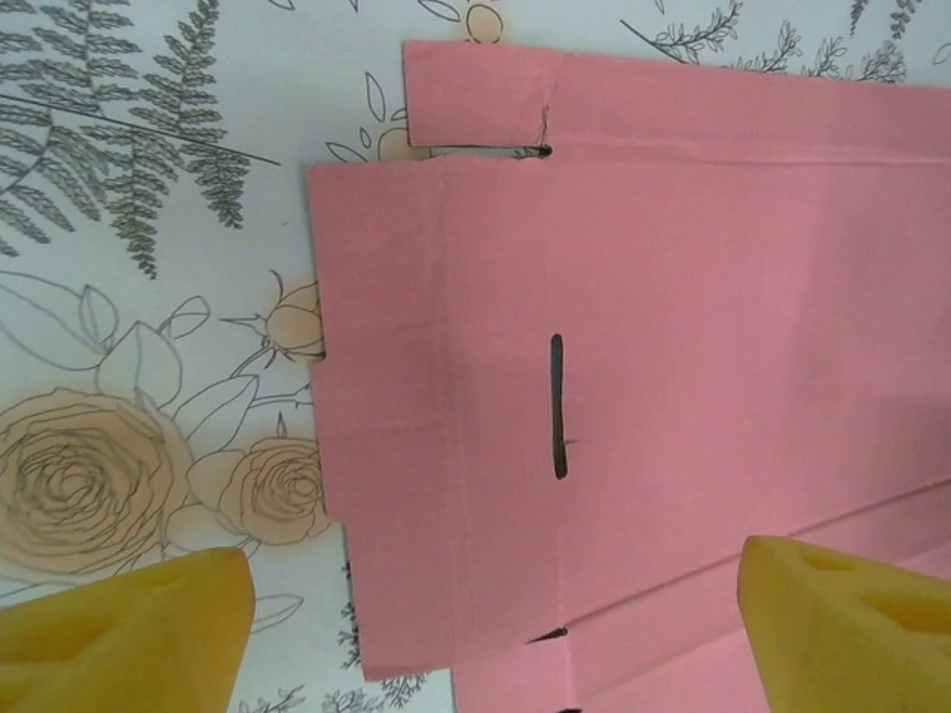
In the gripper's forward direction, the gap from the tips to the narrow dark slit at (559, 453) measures 66 mm.
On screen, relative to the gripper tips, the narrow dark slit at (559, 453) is higher.
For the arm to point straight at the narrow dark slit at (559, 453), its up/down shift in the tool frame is 24 mm down.
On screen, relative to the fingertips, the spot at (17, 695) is lower.
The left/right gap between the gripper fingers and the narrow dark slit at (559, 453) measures 20 mm to the right.
